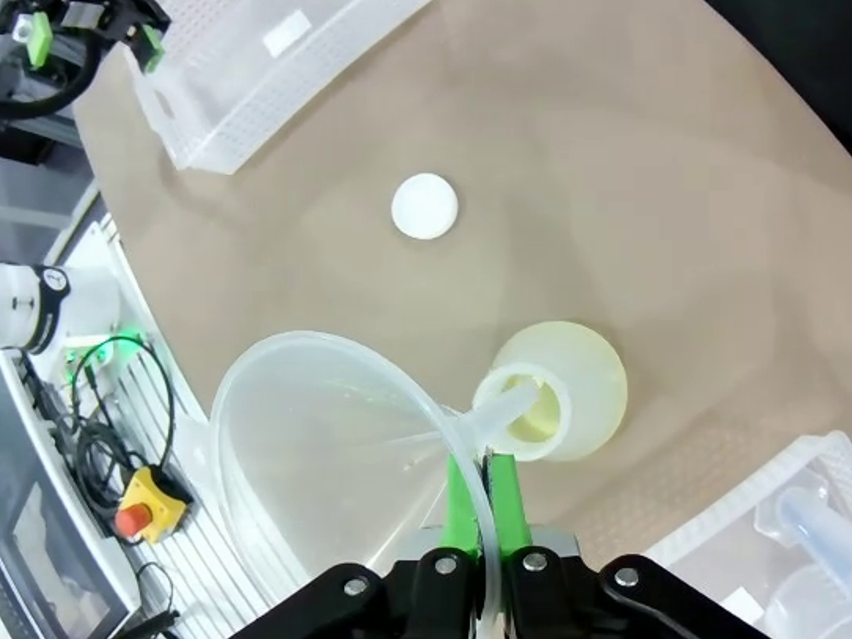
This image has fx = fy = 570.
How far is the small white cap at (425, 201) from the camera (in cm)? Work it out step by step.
Physical span ≈ 5.6 cm
Opposite edges: (425, 173), (425, 240)
Apparent span = 240 - 173 = 67 px
Distance = focal length × physical span / apparent span = 570 × 5.6 / 67 = 47.6 cm
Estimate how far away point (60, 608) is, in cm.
73.4
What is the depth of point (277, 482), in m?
0.17
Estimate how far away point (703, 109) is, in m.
0.40
